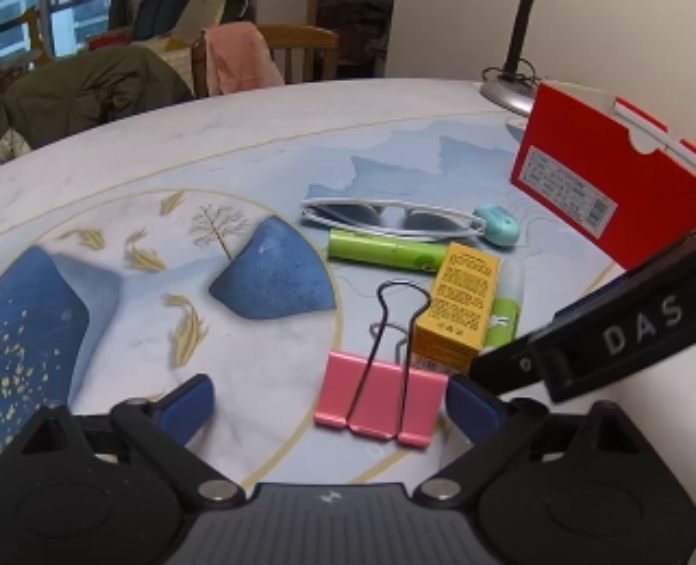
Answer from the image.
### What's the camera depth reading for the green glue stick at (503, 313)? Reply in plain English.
The green glue stick at (503, 313) sits 187 millimetres from the camera.

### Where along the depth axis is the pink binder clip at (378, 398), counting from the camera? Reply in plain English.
Relative to the camera, the pink binder clip at (378, 398) sits at a depth of 150 millimetres.

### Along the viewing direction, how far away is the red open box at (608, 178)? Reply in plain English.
Looking through the camera, the red open box at (608, 178) is about 257 millimetres away.

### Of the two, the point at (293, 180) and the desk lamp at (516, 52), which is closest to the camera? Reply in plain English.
Of the point at (293, 180) and the desk lamp at (516, 52), the lower depth value goes to the point at (293, 180).

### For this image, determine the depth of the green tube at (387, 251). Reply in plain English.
The distance between the lens and the green tube at (387, 251) is 225 millimetres.

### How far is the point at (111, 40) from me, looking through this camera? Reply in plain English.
The point at (111, 40) sits 2217 millimetres from the camera.

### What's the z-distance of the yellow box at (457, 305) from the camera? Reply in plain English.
The camera sees the yellow box at (457, 305) at a depth of 174 millimetres.

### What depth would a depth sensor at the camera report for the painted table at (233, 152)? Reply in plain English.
As far as I can tell, the painted table at (233, 152) is 328 millimetres from the camera.

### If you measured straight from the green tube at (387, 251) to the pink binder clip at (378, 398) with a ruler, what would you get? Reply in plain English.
distance from the green tube at (387, 251) to the pink binder clip at (378, 398) is roughly 100 millimetres

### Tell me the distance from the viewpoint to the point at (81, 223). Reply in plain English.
The photo places the point at (81, 223) at a depth of 237 millimetres.

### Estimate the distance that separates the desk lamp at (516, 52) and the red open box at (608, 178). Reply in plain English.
The segment joining the desk lamp at (516, 52) and the red open box at (608, 178) has a length of 476 millimetres.

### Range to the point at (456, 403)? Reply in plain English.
The camera sees the point at (456, 403) at a depth of 124 millimetres.

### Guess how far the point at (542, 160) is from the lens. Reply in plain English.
From the viewpoint of this photo, the point at (542, 160) is 305 millimetres away.

